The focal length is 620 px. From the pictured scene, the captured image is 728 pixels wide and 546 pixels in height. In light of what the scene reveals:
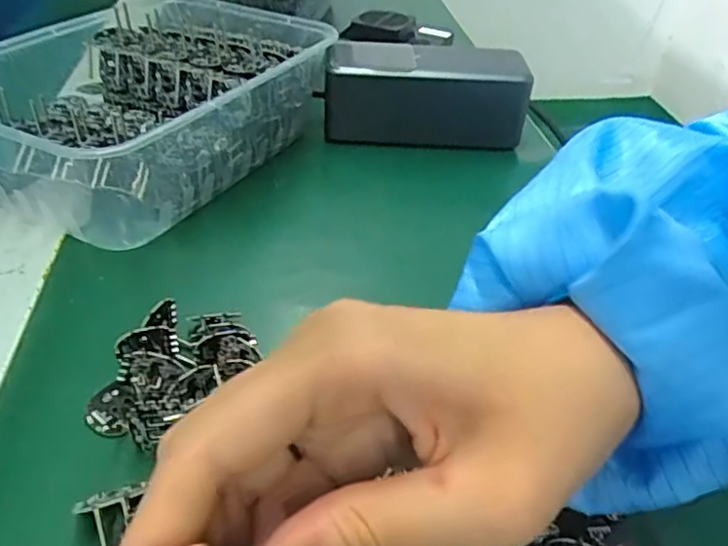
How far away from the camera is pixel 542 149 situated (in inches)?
16.60

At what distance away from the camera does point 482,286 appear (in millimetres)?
195

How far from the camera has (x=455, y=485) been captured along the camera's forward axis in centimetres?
12.7

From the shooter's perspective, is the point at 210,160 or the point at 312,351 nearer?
the point at 312,351

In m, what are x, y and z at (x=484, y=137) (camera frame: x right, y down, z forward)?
(0.079, -0.089, 0.416)

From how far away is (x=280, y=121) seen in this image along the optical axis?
38.6 cm

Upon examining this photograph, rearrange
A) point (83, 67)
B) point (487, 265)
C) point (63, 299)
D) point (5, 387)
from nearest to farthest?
point (487, 265), point (5, 387), point (63, 299), point (83, 67)

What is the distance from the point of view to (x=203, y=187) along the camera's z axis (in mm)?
336

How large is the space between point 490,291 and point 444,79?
234 millimetres

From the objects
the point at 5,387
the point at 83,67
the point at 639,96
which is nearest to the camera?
the point at 5,387

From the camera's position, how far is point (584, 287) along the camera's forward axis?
159 mm

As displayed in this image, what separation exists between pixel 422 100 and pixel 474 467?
312mm

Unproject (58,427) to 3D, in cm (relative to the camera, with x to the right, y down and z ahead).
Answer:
(-11.2, 5.7, 22.3)

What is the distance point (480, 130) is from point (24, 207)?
27.6 cm

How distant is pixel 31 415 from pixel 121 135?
17.7 centimetres

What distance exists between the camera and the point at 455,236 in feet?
1.429

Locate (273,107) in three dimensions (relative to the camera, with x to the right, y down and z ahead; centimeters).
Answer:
(-5.4, -9.9, 37.5)

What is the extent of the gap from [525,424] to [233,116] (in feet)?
0.897

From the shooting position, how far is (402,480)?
132mm

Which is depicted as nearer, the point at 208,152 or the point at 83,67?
the point at 208,152

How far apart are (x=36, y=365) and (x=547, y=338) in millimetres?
201

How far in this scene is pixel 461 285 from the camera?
0.660 ft

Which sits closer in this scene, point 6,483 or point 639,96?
point 6,483
